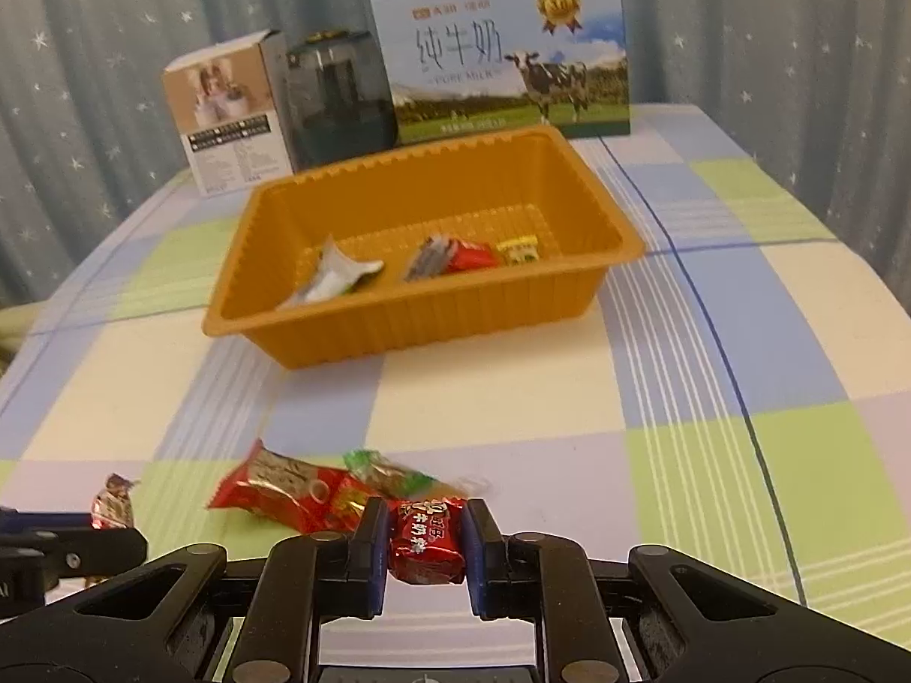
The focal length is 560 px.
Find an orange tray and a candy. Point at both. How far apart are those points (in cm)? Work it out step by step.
Orange tray: pixel (520, 182), depth ≈ 46.4 cm
Candy: pixel (424, 548), depth ≈ 12.1 cm
Difference across the image ≈ 22.3 cm
Depth difference = 46.4 − 12.1 = 34.3 cm
Distance = √(difference across the image² + depth difference²) = √(22.3² + 34.3²) = 40.9 cm
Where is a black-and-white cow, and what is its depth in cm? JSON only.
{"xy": [548, 84], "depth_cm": 55.7}
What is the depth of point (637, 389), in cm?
30.9
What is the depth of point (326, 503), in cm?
27.2
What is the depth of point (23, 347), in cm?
49.0
